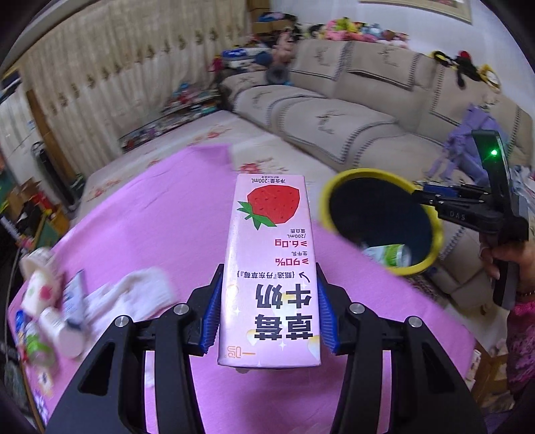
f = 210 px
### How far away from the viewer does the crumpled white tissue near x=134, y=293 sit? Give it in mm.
197

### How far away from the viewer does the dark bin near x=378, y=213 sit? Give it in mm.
402

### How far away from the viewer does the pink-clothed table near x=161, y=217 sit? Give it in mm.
271

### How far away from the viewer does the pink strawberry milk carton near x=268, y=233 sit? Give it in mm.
109

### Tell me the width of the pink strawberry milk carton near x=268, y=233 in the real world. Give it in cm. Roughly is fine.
5

